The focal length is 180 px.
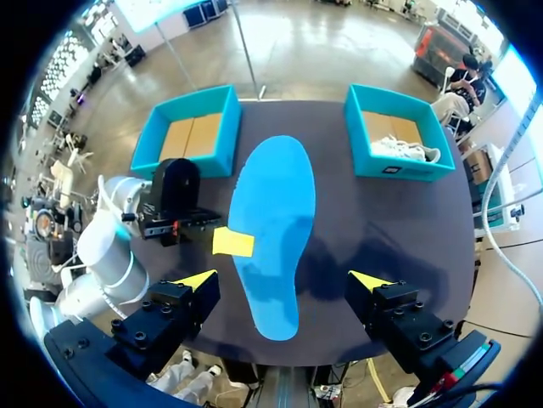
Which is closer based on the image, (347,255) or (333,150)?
(347,255)

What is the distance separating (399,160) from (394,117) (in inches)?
13.69

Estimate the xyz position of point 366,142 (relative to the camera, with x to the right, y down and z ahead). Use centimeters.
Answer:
(22.6, -18.3, 42.9)

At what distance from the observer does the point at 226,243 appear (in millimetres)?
168

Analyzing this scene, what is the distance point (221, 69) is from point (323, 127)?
2.277 meters

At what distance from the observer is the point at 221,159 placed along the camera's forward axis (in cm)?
46.6

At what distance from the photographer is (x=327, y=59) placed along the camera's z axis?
1.748m

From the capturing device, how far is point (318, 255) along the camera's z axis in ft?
1.654

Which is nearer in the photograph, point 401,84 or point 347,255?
point 347,255

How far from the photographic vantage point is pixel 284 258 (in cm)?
17.4

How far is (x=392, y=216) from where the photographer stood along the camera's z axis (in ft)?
1.681

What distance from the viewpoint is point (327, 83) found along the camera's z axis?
5.365 feet

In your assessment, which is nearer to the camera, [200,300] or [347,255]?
[200,300]

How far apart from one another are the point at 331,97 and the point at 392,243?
1705mm

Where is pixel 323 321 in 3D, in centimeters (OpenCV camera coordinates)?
(12.3, 34.4, 46.0)

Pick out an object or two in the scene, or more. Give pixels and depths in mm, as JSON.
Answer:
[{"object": "insole", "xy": [276, 221], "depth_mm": 174}]

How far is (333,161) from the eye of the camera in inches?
22.07

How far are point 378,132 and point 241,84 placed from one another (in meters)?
1.831
